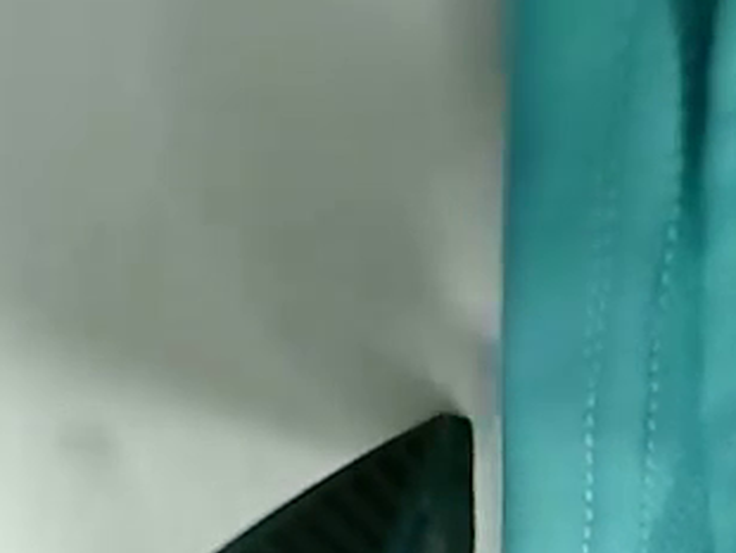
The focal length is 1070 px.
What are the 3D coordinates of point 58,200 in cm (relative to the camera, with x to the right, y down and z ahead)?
(-3.0, -0.7, 11.2)

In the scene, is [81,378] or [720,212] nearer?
[720,212]

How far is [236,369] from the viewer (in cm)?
11.9

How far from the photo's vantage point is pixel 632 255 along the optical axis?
0.104 meters

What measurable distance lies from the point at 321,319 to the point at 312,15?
32 millimetres

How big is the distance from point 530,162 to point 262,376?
39mm

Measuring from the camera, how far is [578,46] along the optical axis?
94 mm

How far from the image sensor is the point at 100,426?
0.127 meters

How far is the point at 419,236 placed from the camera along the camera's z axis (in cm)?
10.5

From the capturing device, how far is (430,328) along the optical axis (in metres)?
0.111

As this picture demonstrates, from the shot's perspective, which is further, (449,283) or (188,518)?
(188,518)

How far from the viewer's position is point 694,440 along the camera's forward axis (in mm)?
115

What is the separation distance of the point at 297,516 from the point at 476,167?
1.55 inches

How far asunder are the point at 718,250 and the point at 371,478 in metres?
0.043

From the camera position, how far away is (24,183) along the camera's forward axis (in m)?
0.112

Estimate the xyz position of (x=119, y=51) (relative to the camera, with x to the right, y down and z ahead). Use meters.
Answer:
(-0.022, -0.020, 0.102)

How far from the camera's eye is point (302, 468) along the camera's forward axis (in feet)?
0.407

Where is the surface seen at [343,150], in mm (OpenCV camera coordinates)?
(-2, -12, 103)

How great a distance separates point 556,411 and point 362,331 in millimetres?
23

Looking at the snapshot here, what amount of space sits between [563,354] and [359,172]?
2.9 centimetres

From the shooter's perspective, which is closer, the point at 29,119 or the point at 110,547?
the point at 29,119
